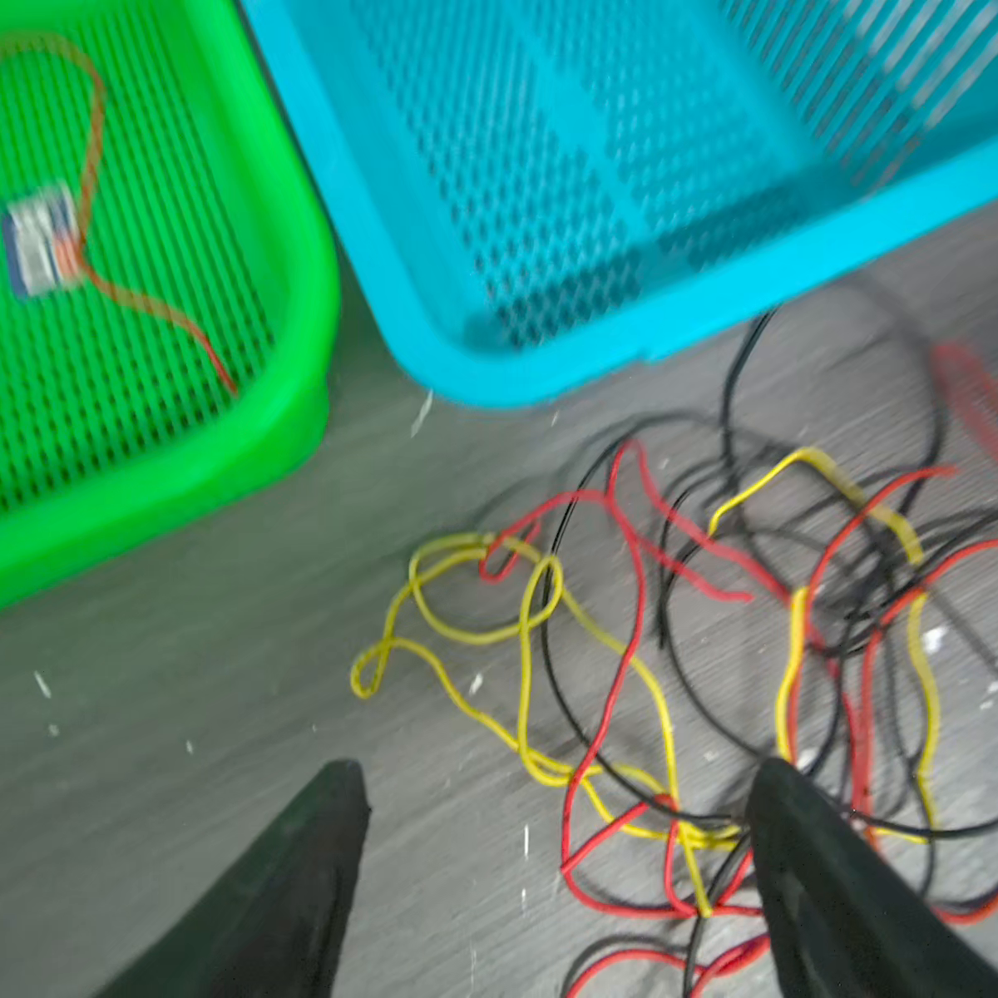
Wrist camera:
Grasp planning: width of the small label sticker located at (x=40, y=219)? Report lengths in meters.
0.034 m

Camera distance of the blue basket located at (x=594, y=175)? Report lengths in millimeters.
286 mm

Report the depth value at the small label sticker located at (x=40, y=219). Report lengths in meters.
0.270 m

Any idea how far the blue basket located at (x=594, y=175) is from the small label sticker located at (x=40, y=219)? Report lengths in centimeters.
27.3 cm

